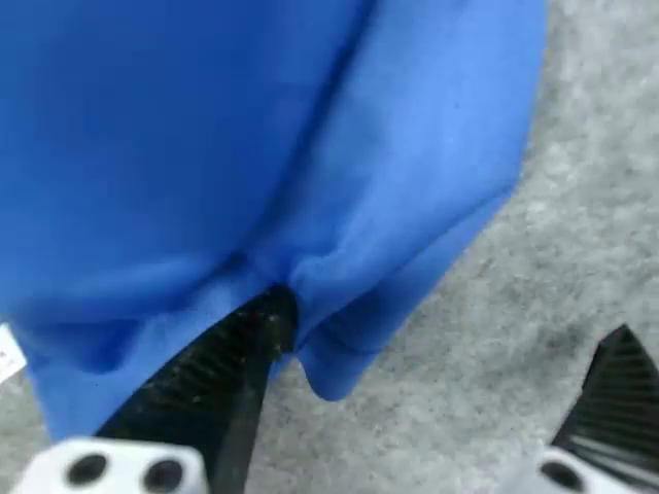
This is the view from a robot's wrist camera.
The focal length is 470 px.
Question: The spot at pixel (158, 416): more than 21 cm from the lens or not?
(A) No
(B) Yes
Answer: (A) No

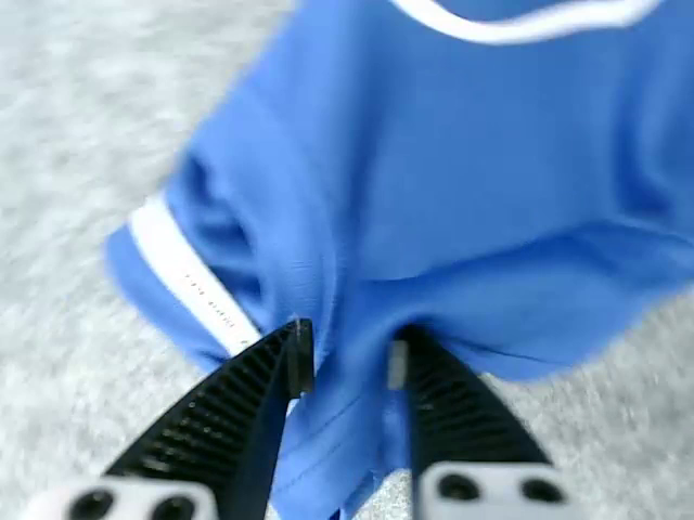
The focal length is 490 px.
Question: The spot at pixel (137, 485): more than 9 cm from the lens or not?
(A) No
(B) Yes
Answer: (A) No

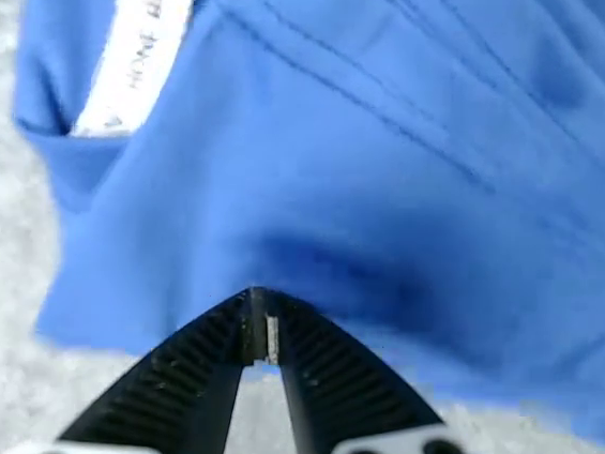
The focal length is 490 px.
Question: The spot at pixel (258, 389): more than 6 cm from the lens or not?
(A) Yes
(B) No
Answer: (A) Yes

